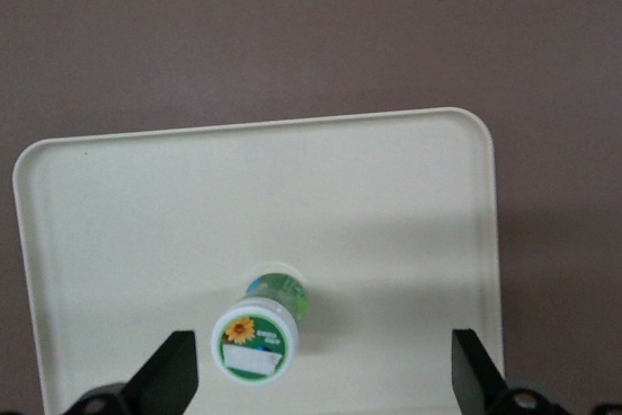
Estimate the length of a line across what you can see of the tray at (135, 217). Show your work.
Actual size ≈ 38.6 cm
Edges: (30, 304), (498, 267)
Size in pixels = √((498 − 30)² + (304 − 267)²) = 469 px
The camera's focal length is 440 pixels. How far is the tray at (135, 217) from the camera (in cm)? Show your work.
Distance = focal length × actual size / size in pixels = 440 × 38.6 / 469 = 36.2 cm
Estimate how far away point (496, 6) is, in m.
0.342
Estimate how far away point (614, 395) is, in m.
0.368
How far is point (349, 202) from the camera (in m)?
0.352
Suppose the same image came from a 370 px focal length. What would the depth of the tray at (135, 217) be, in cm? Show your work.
Distance = focal length × actual size / size in pixels = 370 × 38.6 / 469 = 30.5 cm
